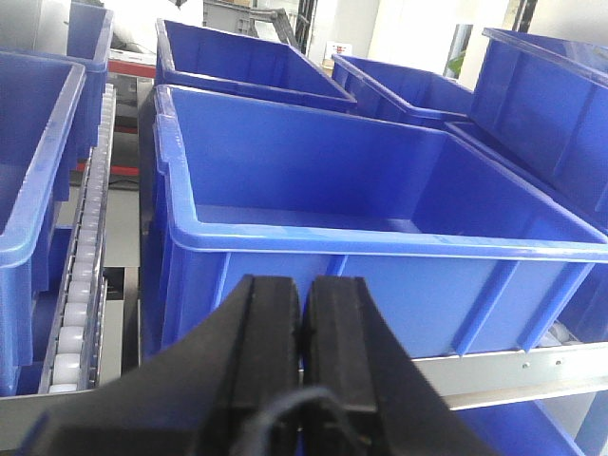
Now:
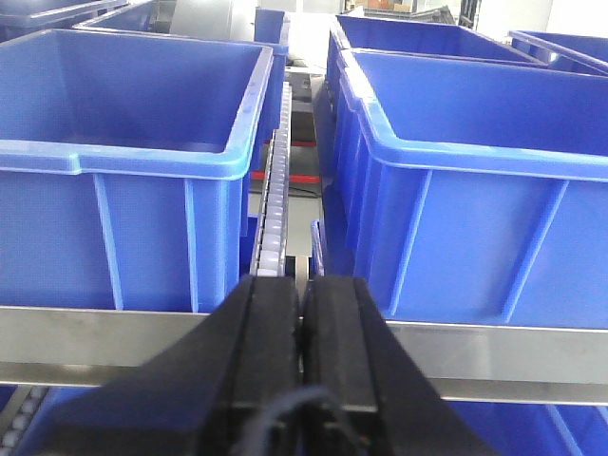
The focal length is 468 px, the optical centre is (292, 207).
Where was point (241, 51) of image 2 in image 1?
[46, 68]
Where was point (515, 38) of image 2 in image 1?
[336, 63]
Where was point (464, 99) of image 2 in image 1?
[280, 140]
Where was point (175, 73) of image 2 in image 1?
out of view
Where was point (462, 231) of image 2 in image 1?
hidden
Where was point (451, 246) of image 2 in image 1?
hidden
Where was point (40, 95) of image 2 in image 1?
out of view
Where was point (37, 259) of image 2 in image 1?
out of view
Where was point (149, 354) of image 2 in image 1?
out of view
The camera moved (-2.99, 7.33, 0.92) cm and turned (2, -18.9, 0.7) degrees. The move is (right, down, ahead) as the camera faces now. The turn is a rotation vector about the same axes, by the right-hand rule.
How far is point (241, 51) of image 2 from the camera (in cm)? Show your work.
In image 1: (46, 68)
Lens distortion: small
Without the rotation = (46, 68) rotated by (-2, 18.9, -0.7) degrees = (219, 101)
Disparity in y = 101 - 51 = 50 px
Pixels from centre = 101 - 207 = -106 px
Depth = (focal length · move down - pixels from centre · move ahead) / disparity = (468 · 7.33 - (-106) · 0.92) / 50 = (3430.44 - (-97.52)) / 50 = 3527.96 / 50 = 70.6 cm
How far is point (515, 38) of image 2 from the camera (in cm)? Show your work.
In image 1: (336, 63)
Lens distortion: small
Without the rotation = (336, 63) rotated by (-2, 18.9, -0.7) degrees = (500, 67)
Disparity in y = 67 - 38 = 29 px
Pixels from centre = 67 - 207 = -140 px
Depth = (focal length · move down - pixels from centre · move ahead) / disparity = (468 · 7.33 - (-140) · 0.92) / 29 = (3430.44 - (-128.8)) / 29 = 3559.24 / 29 = 122.7 cm
